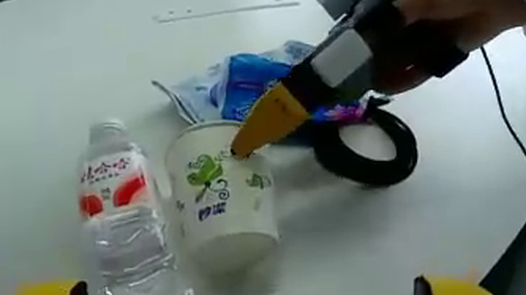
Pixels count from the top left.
Input: If this picture were rotated 180 degrees, would the paper cup at pixel <225, 194> end up to the right or left of the black tape roll at pixel <337, 156>?
Output: Right.
Input: If the paper cup at pixel <225, 194> slides right in the image, does the sideways gap between it and the black tape roll at pixel <337, 156> get smaller?
Output: Yes.
